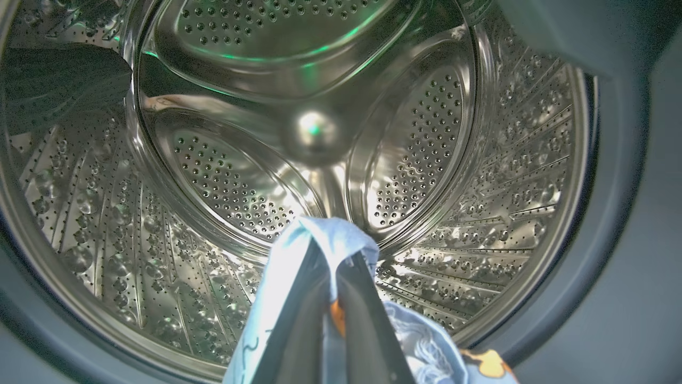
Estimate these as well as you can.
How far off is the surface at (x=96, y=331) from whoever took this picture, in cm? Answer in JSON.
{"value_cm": 16.2}
